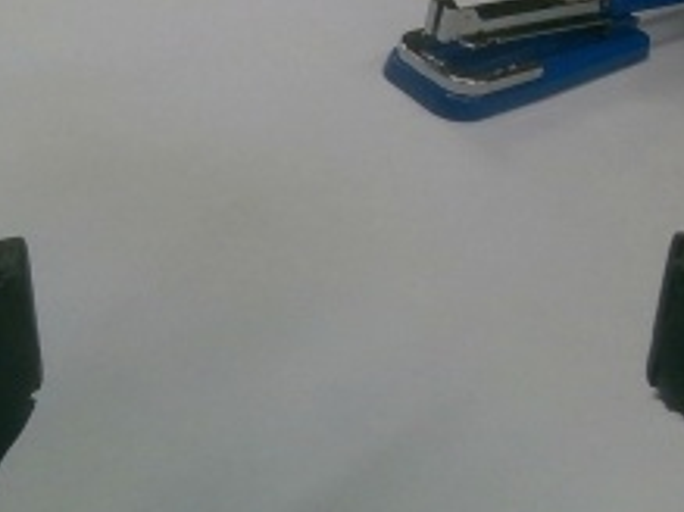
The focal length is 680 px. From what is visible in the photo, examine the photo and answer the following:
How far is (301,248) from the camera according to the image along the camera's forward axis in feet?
0.735

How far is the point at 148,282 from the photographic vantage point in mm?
205

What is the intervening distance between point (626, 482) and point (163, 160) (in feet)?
0.591

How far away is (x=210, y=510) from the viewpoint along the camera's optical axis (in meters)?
0.157

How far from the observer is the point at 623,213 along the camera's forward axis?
10.01 inches

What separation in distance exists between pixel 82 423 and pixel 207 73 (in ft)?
0.595

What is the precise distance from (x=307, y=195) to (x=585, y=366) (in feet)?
0.348

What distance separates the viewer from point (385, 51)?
329 millimetres

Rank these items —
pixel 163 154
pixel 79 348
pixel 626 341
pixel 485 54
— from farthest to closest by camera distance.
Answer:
pixel 485 54
pixel 163 154
pixel 626 341
pixel 79 348

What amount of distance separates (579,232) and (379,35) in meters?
0.156

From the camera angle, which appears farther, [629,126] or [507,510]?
[629,126]

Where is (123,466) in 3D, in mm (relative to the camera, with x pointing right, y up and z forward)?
(-53, -51, 162)

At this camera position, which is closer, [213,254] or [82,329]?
[82,329]

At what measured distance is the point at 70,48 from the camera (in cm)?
30.5

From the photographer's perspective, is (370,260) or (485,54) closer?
(370,260)

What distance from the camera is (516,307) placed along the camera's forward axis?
0.706ft

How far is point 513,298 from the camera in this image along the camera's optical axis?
0.713ft

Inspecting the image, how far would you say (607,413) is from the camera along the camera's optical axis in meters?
0.190

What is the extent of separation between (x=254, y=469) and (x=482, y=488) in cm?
5.5

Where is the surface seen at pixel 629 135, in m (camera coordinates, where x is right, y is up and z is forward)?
(0.119, 0.051, 0.293)

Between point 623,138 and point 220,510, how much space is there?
0.225m

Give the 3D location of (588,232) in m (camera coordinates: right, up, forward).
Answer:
(0.085, 0.009, 0.245)

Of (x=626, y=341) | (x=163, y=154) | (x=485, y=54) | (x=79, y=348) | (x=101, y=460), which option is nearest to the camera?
(x=101, y=460)
